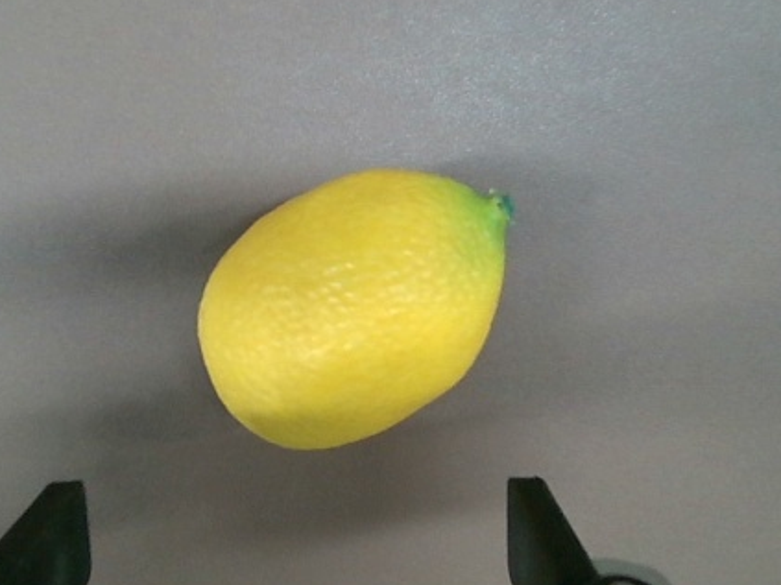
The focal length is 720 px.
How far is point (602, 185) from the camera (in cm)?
21.0
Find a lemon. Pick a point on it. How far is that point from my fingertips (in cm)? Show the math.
Where the fingertips would meet: at (298, 490), depth: about 16.4 cm
Lemon: at (348, 310), depth: about 15.7 cm
Ahead = object depth - fingertip depth = 15.7 - 16.4 = -0.7 cm
Right of the fingertips: about 1.1 cm
Down from the fingertips: about -4.2 cm
Straight-line distance = sqrt(ahead^2 + right^2 + down^2) = sqrt((-0.7)^2 + 1.1^2 + (-4.2)^2) = 4.4 cm
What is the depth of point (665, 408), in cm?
21.7
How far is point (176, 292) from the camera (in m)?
0.216
